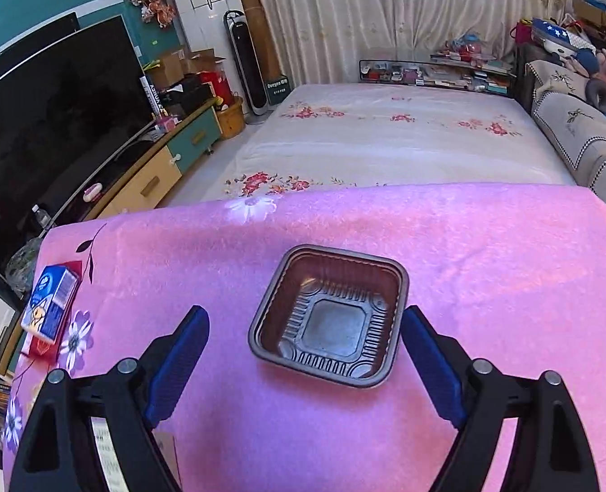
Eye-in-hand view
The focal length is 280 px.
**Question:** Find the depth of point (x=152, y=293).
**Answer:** It's about 191 mm away.

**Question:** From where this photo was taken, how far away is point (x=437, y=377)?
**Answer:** It's about 75 mm away.

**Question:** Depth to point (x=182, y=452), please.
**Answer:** It's roughly 116 mm from the lens.

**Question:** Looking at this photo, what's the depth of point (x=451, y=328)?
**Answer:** 137 mm or so.

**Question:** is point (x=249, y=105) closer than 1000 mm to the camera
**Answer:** no

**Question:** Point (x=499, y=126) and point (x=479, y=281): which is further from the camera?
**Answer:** Point (x=499, y=126) is further.

